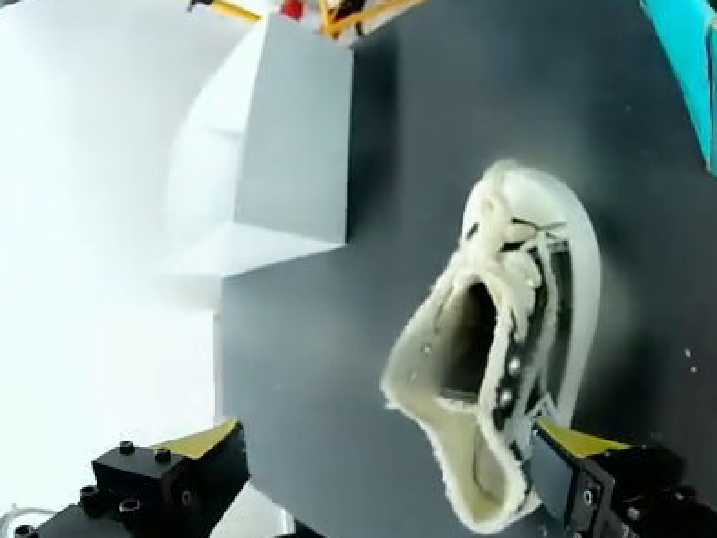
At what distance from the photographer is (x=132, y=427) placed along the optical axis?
124.7 cm

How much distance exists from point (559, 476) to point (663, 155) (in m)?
0.24

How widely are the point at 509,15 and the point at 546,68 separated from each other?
86 millimetres

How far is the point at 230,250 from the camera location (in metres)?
0.48

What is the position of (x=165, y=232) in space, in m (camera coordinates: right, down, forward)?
(-0.360, -0.072, 0.653)

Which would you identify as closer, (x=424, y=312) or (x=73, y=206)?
(x=424, y=312)

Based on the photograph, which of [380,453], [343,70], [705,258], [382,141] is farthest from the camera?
[343,70]

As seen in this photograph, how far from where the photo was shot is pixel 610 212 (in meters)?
0.23

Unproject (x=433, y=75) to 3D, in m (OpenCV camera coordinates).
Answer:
(0.076, -0.208, 0.371)

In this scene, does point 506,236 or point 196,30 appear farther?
point 196,30

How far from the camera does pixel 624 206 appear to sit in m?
0.22

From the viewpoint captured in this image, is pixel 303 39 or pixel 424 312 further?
pixel 303 39

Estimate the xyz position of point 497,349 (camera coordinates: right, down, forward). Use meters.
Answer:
(0.071, 0.041, 0.187)

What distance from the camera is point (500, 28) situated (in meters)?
0.31

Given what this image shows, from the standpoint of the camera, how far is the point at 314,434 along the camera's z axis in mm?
458

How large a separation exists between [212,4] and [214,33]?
0.53 meters

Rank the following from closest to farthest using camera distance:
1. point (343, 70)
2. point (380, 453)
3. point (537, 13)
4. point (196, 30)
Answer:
point (537, 13) → point (380, 453) → point (343, 70) → point (196, 30)

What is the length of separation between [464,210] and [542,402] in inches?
7.17

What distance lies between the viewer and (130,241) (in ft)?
4.38

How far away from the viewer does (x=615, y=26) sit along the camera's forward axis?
0.22 metres

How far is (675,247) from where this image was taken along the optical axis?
0.613ft

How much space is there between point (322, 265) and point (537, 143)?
0.29 meters

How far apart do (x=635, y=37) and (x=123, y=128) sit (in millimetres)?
1671
